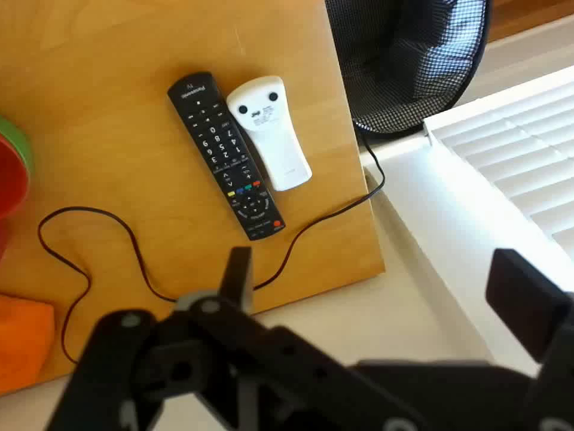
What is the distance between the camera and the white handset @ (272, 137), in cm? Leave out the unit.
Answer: 47.9
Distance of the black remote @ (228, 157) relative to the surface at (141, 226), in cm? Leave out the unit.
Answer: 15.4
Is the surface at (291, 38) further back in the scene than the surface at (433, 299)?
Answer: Nope
